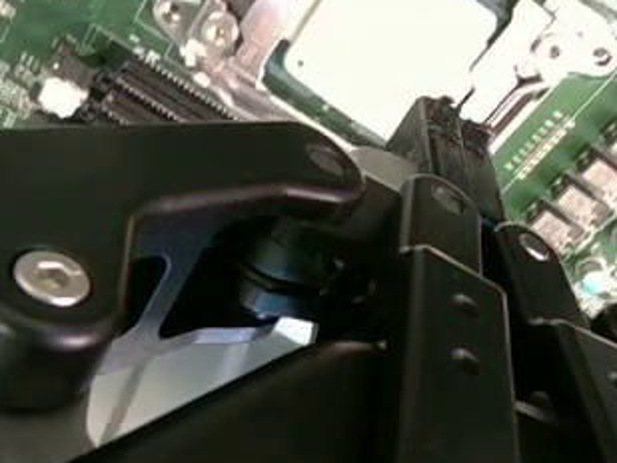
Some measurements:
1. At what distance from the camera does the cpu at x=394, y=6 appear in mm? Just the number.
195
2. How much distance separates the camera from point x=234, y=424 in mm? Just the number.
75
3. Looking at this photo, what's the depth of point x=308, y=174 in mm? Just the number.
115
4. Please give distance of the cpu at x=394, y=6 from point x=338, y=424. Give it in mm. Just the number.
138
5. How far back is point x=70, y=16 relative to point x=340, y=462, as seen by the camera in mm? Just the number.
141
